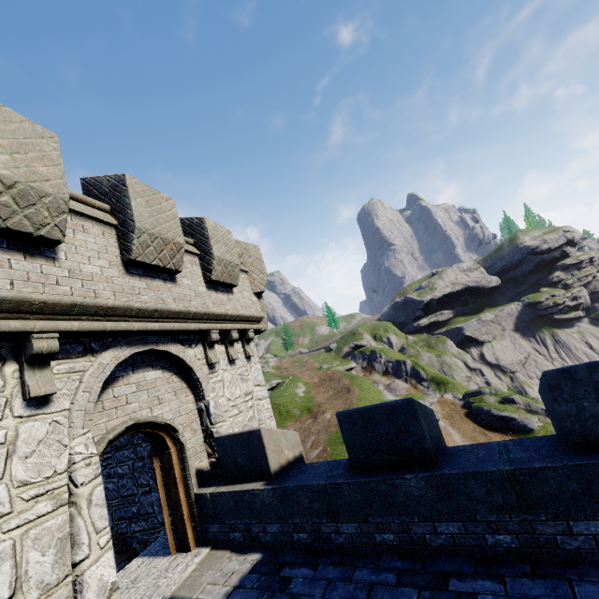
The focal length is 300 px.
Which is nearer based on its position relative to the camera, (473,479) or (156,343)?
(473,479)

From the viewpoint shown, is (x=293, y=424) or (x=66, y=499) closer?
(x=66, y=499)

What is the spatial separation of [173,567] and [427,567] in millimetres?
4695

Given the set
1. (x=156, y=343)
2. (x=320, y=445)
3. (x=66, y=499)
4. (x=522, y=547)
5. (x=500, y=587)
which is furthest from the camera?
(x=320, y=445)

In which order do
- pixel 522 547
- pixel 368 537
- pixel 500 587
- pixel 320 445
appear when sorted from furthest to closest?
pixel 320 445
pixel 368 537
pixel 522 547
pixel 500 587

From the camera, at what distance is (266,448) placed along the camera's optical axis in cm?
584

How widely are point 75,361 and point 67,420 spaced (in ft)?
2.95

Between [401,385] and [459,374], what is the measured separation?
14266mm

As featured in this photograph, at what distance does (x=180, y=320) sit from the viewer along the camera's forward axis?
6.86 m

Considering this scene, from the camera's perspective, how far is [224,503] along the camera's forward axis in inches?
233

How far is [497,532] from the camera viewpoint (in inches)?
149

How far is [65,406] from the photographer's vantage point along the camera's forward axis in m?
4.47

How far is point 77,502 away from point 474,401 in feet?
141

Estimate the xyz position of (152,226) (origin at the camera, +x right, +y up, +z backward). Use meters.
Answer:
(-3.00, 1.49, -6.09)

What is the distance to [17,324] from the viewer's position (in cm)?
391

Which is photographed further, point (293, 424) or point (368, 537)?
point (293, 424)

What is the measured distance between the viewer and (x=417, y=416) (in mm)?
4520

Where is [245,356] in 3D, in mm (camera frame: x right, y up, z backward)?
(-1738, -1829, -9672)

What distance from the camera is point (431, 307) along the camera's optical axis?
6962cm

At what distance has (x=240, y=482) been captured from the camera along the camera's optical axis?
6090mm

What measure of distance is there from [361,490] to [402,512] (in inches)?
24.4

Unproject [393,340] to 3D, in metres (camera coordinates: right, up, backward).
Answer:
(21.08, -9.12, -67.12)

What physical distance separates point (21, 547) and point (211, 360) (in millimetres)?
4529
